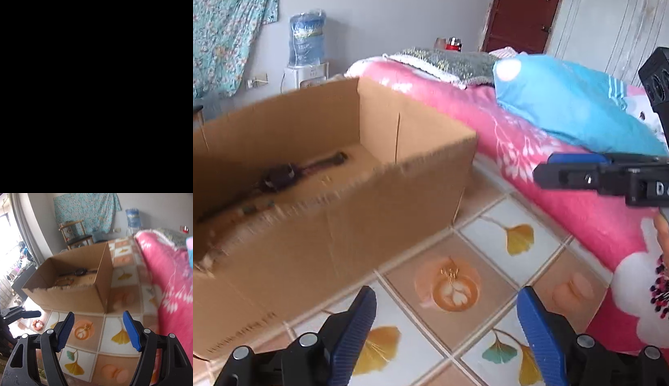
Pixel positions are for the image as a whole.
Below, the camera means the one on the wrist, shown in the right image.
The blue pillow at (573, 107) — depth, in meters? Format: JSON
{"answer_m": 0.431}
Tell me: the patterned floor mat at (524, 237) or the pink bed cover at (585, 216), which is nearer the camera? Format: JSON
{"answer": "patterned floor mat"}
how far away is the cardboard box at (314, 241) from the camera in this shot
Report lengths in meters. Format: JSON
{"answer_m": 0.142}
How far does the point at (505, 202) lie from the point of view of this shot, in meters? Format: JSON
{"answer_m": 0.308}
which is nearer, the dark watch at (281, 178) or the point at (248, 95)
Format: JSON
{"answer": "dark watch at (281, 178)"}
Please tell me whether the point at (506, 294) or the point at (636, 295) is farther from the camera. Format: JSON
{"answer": "point at (636, 295)"}
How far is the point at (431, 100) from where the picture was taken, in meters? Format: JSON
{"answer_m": 0.511}
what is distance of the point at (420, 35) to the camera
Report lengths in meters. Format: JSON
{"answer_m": 2.069}
